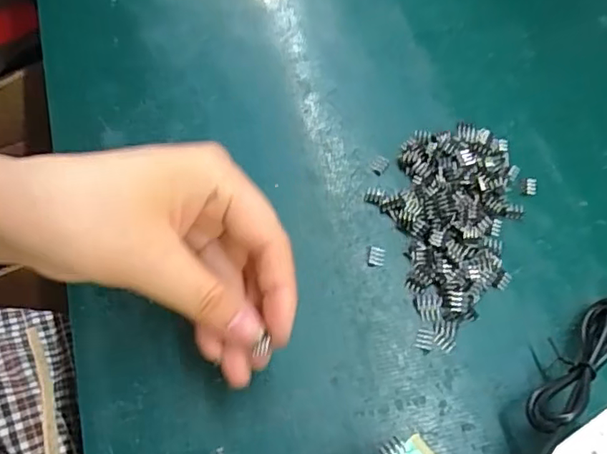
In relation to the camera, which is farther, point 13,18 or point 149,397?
point 13,18

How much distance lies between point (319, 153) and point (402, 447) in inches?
6.30

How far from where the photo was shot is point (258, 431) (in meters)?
0.23

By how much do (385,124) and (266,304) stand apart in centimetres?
14.6

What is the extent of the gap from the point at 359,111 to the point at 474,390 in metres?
0.16

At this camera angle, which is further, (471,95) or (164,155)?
(471,95)

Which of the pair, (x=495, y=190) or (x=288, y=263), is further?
(x=495, y=190)

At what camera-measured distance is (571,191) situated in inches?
11.74

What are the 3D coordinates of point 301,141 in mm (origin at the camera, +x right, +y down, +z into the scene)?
(-1, -47, 302)

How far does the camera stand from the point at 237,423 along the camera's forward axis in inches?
9.29

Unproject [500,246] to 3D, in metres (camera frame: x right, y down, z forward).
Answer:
(0.100, 0.010, 0.277)

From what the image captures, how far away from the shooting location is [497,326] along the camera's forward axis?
10.25 inches

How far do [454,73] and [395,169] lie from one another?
81 mm

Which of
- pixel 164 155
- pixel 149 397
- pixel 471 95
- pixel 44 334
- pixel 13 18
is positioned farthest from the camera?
pixel 13 18

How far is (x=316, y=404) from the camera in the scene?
0.24 m

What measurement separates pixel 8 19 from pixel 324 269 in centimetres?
90.3

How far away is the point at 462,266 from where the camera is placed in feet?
0.88

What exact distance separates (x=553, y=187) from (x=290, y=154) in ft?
0.47

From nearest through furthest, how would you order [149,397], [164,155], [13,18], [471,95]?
[164,155]
[149,397]
[471,95]
[13,18]

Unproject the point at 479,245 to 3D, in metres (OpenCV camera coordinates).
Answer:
(0.088, 0.009, 0.271)

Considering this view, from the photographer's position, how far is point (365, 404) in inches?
9.54

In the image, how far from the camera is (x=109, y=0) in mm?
341

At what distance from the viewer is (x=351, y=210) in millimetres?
285
